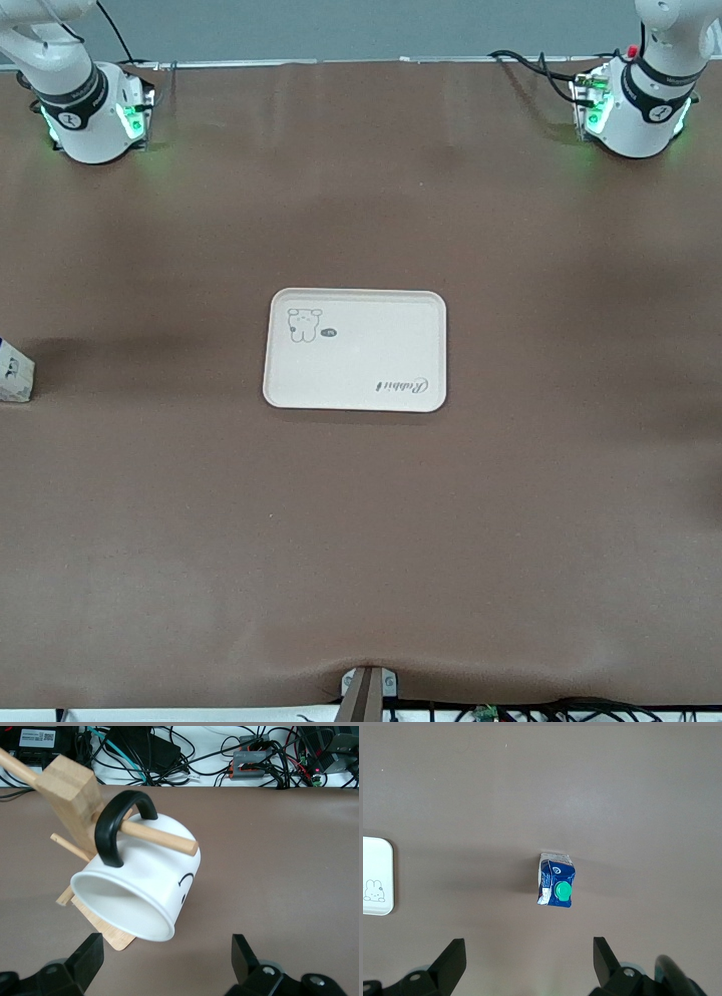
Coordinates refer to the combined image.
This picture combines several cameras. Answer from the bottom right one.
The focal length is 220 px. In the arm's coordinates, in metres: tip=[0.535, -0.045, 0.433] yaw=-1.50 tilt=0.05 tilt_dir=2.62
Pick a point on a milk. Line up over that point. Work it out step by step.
Milk: pixel (556, 879)
Where the gripper would land: (540, 871)
Error right in the image ≈ 0.029 m
Error up in the image ≈ -0.011 m
Image right, in the arm's axes = (cos(yaw), sin(yaw)) = (cos(-1.50), sin(-1.50)) = (0.071, -0.997)
Image up, in the arm's axes = (-sin(yaw), cos(yaw)) = (0.997, 0.071)
Move = error right · image right + error up · image up = 0.029 · (0.071, -0.997) + (-0.011) · (0.997, 0.071) = (-0.009, -0.030) m
Target = tip + move = (0.535, -0.045) + (-0.009, -0.030) = (0.526, -0.075) m
Distance to move = √((-0.009)² + (-0.030)²) = 0.031 m
Lined up already (within 0.02 m)? 0.031 ≥ 0.02, so no
